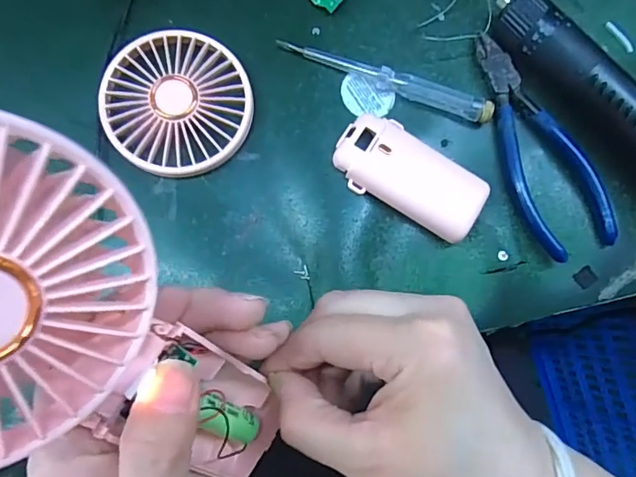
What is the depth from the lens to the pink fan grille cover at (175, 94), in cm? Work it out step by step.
Opposite edges: (97, 103), (253, 103)
Actual size across the line of sight: about 9.4 cm
Size in pixels = 253 - 97 = 156 px
Focal length: about 490 px
Distance from the camera = focal length * actual size / size in pixels = 490 * 9.4 / 156 = 29.5 cm
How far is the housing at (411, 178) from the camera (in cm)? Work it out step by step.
Opposite edges: (339, 137), (480, 212)
Actual size across the line of sight: about 9.8 cm
Size in pixels = sqrt((480 - 339)^2 + (212 - 137)^2) = 160 px
Distance from the camera = focal length * actual size / size in pixels = 490 * 9.8 / 160 = 30.0 cm
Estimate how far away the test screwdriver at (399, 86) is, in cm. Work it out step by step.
Opposite edges: (275, 42), (493, 115)
Actual size across the line of sight: about 14.4 cm
Size in pixels = sqrt((493 - 275)^2 + (115 - 42)^2) = 230 px
Distance from the camera = focal length * actual size / size in pixels = 490 * 14.4 / 230 = 30.7 cm
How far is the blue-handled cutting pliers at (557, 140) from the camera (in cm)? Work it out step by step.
Opposite edges: (477, 35), (611, 245)
Actual size across the line of sight: about 15.9 cm
Size in pixels = sqrt((611 - 477)^2 + (245 - 35)^2) = 249 px
Distance from the camera = focal length * actual size / size in pixels = 490 * 15.9 / 249 = 31.3 cm
